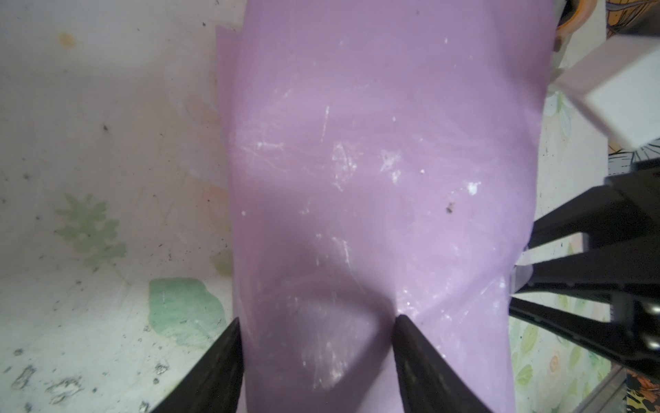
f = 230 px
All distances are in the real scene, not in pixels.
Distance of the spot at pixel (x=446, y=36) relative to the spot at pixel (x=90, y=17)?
About 161 mm.
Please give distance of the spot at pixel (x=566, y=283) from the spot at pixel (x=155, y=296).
About 203 mm.
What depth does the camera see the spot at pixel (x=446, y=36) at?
About 83 mm.
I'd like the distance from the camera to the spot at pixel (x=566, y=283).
About 108 mm.
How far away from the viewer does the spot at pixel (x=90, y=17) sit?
About 111 mm.
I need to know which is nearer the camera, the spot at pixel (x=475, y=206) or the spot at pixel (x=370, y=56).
The spot at pixel (x=370, y=56).
